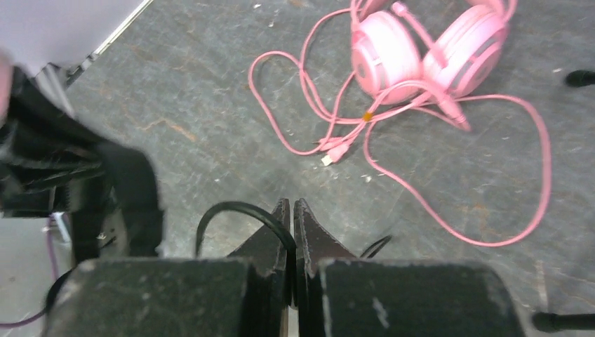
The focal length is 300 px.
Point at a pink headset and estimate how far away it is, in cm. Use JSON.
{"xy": [405, 80], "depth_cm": 31.6}
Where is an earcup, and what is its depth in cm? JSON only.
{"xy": [469, 42], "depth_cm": 28.7}
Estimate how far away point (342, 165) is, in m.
0.40
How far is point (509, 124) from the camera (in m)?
0.35
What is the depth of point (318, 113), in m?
0.42
